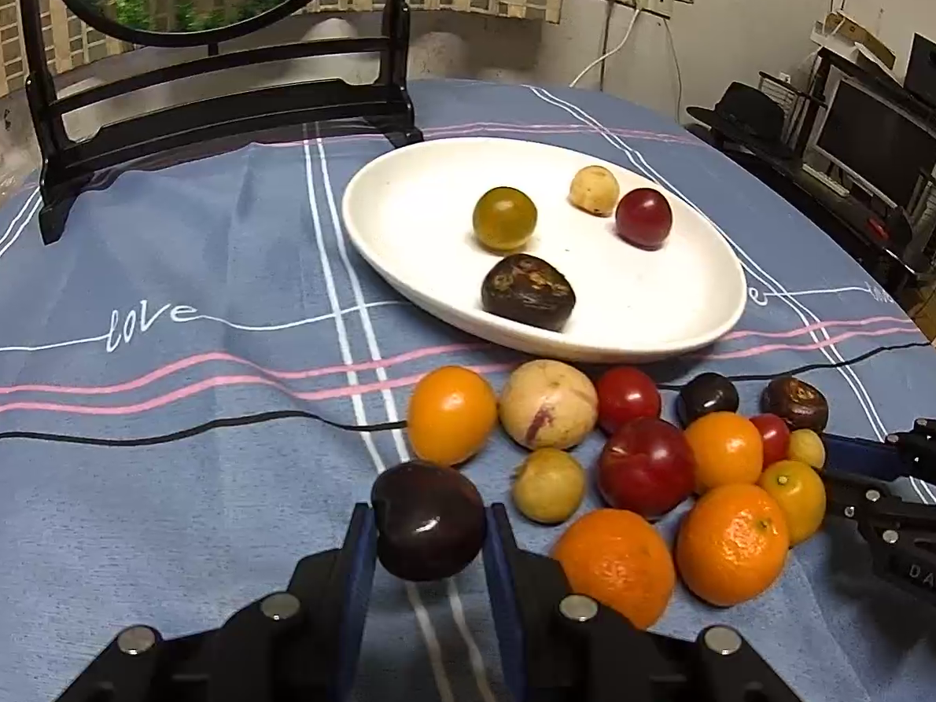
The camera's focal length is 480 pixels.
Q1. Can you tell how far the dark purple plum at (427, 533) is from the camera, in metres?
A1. 0.106 m

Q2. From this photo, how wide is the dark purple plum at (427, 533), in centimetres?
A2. 2.6 cm

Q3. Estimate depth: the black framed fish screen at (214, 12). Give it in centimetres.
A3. 29.3 cm

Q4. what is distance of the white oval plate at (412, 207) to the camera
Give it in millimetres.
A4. 310 mm

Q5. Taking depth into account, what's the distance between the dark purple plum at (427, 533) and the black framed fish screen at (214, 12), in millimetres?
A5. 449 mm

